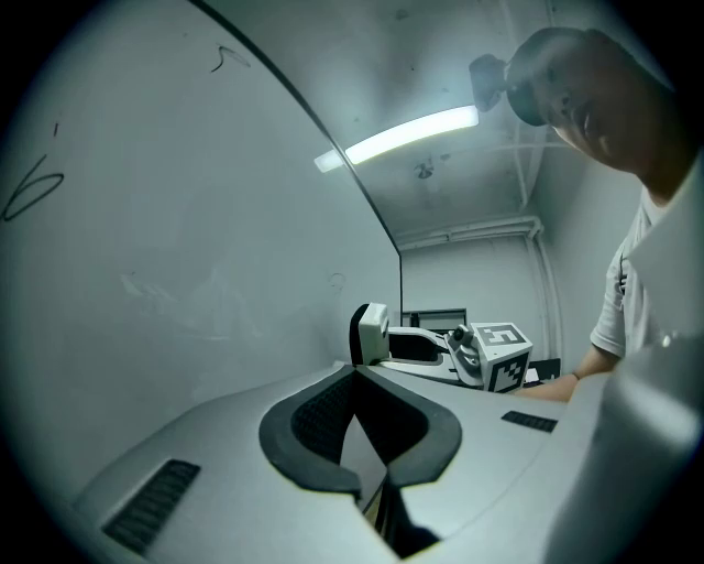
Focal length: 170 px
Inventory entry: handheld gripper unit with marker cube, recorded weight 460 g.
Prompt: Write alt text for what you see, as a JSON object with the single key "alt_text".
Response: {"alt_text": "Fisheye view past black gripper jaws of a person in a white T-shirt and dark cap beside a white panel with handwritten marks, in a room with a lit ceiling light."}

Prompt: Compare the pale grey ceiling near x=461, y=193 with the long fluorescent strip light near x=406, y=136: which one is closer to the camera?
Response: the long fluorescent strip light

Prompt: What distance is the surface at x=492, y=192 from the camera at?
Response: 1.96 meters

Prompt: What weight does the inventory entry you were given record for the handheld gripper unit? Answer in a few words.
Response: 460 g

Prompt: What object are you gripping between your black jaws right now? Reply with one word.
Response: Nothing

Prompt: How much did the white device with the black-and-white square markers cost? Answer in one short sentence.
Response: I can't tell its price from the photo.

